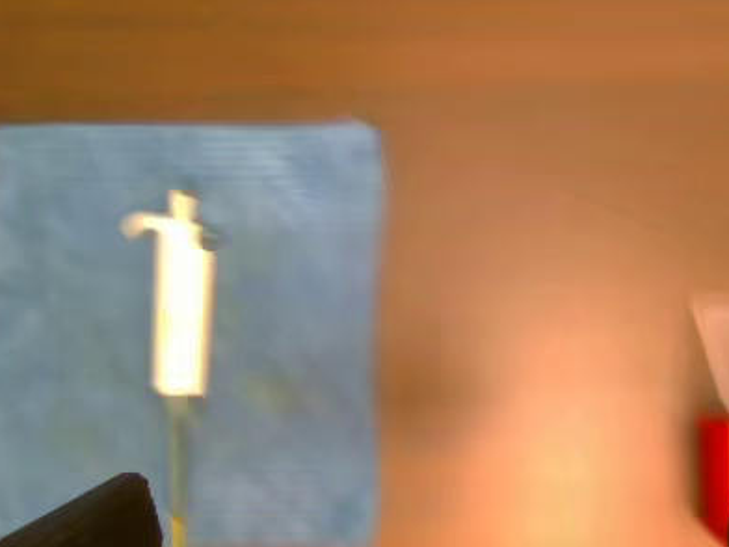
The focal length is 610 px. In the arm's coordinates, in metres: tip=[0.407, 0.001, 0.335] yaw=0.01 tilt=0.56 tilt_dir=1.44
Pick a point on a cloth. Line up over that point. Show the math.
Cloth: pixel (66, 417)
Spot straight below the gripper: (417, 376)
Offset right in the image ≈ -0.249 m
Offset up in the image ≈ -0.034 m
Image right, in the arm's axes = (cos(yaw), sin(yaw)) = (cos(0.01), sin(0.01)) = (1.000, 0.010)
Image up, in the arm's axes = (-sin(yaw), cos(yaw)) = (-0.010, 1.000)
Move = offset right · image right + offset up · image up = -0.249 · (1.000, 0.010) + (-0.034) · (-0.010, 1.000) = (-0.249, -0.036) m
New position = tip + move = (0.407, 0.001) + (-0.249, -0.036) = (0.158, -0.035) m
Length of the move = √((-0.249)² + (-0.036)²) = 0.252 m
Already lined up (within 0.02 m)? 0.252 ≥ 0.02, so no
